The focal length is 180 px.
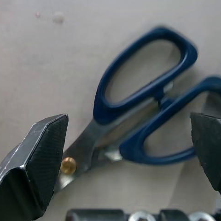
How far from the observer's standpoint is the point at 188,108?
0.12 metres

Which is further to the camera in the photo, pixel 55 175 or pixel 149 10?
pixel 149 10

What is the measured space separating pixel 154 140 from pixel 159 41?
65 millimetres

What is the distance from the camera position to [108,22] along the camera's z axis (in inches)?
4.79

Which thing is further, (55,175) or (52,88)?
(52,88)

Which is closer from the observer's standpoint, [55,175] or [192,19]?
[55,175]

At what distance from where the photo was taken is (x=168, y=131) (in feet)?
0.37

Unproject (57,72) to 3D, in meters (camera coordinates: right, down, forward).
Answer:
(-0.035, -0.025, 0.119)

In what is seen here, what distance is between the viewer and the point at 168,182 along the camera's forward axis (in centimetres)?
11.0

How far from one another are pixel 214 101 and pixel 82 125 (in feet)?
0.28

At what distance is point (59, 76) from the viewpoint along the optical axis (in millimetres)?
118

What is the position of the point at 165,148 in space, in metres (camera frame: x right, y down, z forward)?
(0.034, 0.024, 0.112)

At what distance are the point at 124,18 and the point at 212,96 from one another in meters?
0.08

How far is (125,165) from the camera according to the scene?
0.11m

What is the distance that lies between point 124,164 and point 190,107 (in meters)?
0.06

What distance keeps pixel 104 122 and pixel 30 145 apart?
0.181ft

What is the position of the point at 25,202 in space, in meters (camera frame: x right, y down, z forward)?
(-0.029, 0.032, 0.061)

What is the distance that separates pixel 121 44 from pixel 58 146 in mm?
75

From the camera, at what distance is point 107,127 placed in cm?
11.4

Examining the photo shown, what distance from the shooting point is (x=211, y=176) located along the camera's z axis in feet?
0.25

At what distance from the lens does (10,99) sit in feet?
0.38
